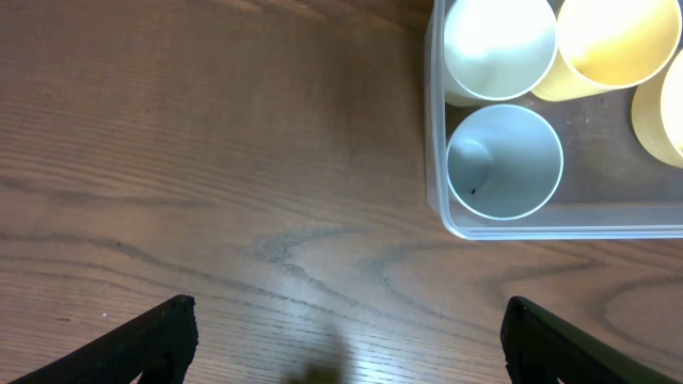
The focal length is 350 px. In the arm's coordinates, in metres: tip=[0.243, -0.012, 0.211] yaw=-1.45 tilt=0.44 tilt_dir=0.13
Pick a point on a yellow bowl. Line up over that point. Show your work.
Yellow bowl: at (657, 99)
Spot straight below the gripper: (343, 226)
Offset right in the picture: about 0.242 m
Offset up in the picture: about 0.106 m
Picture right, in the arm's axes = (cos(yaw), sin(yaw)) = (cos(-1.45), sin(-1.45)) = (0.121, -0.993)
Picture up, in the arm's axes = (-sin(yaw), cos(yaw)) = (0.993, 0.121)
Move = offset right * picture right + offset up * picture up = 0.242 * (0.121, -0.993) + 0.106 * (0.993, 0.121) = (0.135, -0.227) m
Goal = tip + move = (0.243, -0.012) + (0.135, -0.227) = (0.378, -0.239) m
Distance to move = sqrt(0.135^2 + (-0.227)^2) = 0.264 m
Lined up before the move (within 0.02 m)? 0.264 >= 0.02, so no
